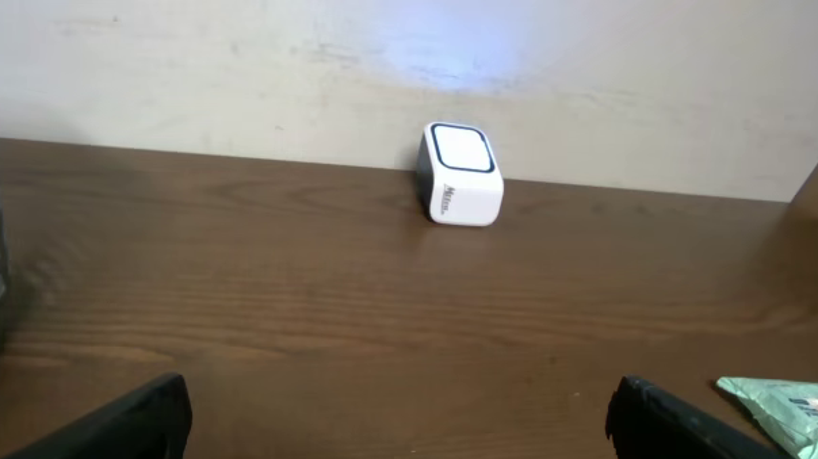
> how far is the crinkled snack packet located at (787, 404) off the gripper centerline, left or right? In cm, please. A rough figure will do. Say it as you would aloud.
Right thirty centimetres
> On the wrist camera, does the arm need to shift up or down to be pointed dead at the crinkled snack packet located at (787, 404)?
Down
